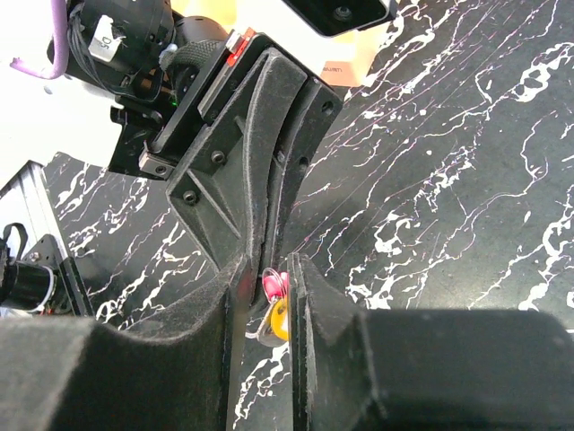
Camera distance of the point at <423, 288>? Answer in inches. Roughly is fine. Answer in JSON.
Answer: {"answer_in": 12}
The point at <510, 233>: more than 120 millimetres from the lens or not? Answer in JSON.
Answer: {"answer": true}
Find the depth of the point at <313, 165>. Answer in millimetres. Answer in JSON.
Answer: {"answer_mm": 394}
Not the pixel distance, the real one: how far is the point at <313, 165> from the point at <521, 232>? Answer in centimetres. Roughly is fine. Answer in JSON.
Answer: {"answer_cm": 21}
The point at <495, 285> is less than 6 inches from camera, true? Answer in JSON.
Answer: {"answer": false}
